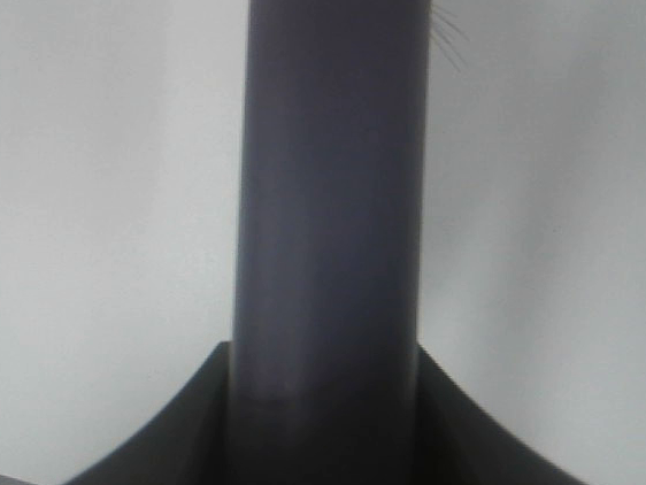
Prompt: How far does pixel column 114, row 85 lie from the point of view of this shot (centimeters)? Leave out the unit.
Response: 28.2

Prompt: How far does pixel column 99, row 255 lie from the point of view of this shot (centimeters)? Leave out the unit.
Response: 30.3

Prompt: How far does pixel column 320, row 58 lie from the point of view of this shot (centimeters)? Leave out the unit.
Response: 8.8

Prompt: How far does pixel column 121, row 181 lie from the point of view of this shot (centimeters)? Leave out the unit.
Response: 29.2

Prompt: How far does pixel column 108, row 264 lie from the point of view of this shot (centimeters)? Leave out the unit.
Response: 30.3

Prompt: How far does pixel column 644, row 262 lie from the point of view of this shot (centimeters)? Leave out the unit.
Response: 27.4

